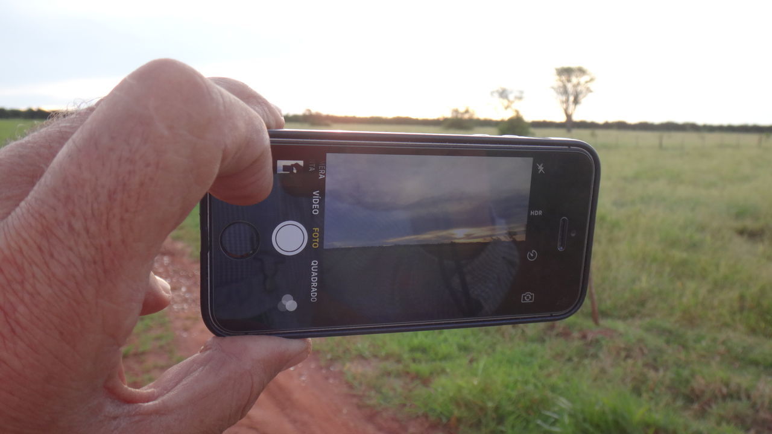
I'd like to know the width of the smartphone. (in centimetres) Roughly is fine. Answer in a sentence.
For the smartphone, the width is 6 centimetres.
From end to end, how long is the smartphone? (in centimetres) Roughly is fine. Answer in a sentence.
The real-world length of the smartphone comes to approximately 12 centimetres.
